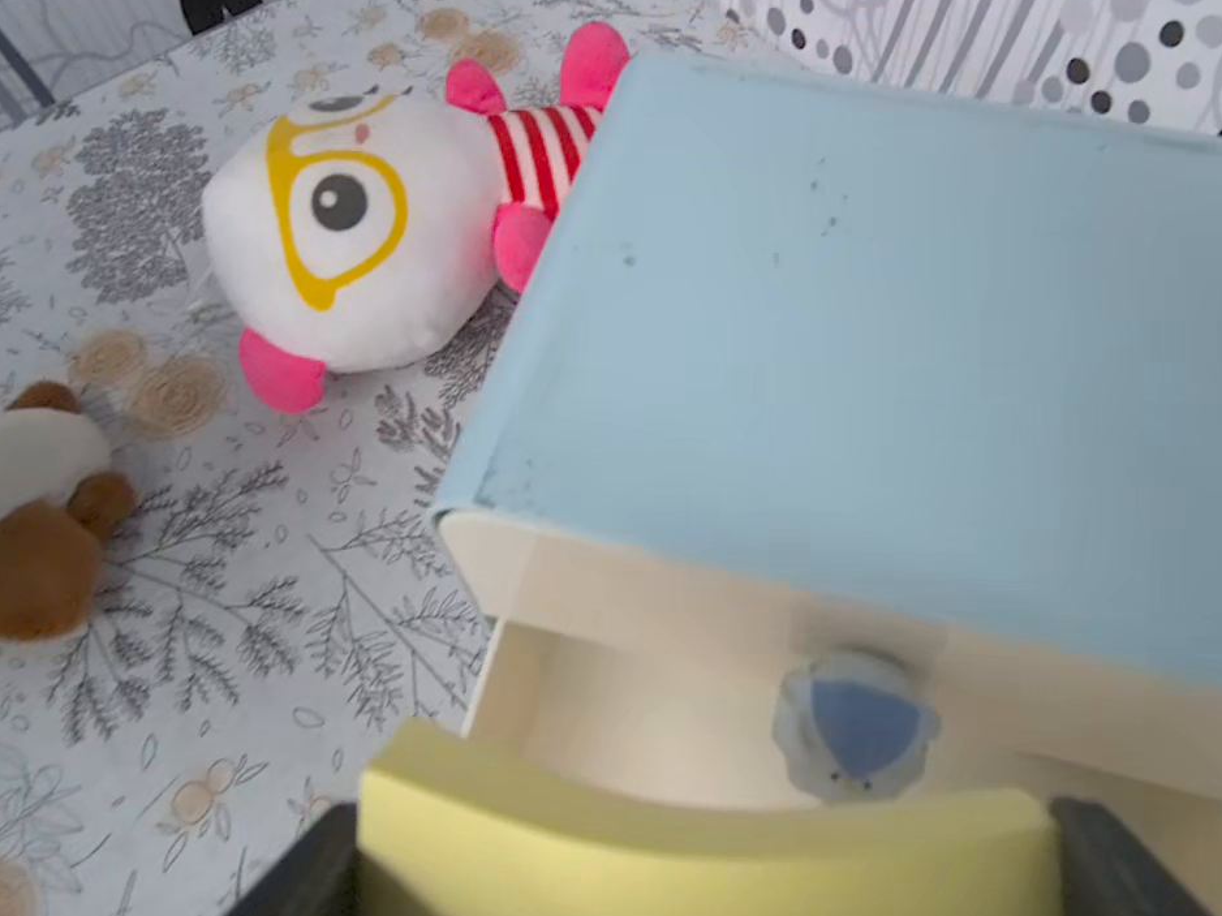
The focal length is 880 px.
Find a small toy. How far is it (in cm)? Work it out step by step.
Location: (375, 207)
Endpoints: (381, 92), (478, 305)
Size in pixels = sqrt((478 - 381)^2 + (305 - 92)^2) = 234 px
Real size: about 9.2 cm
Depth = focal length * real size / size in pixels = 880 * 9.2 / 234 = 34.6 cm
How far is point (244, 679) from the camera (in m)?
0.305
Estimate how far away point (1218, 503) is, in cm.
15.8
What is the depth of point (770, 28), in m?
0.506
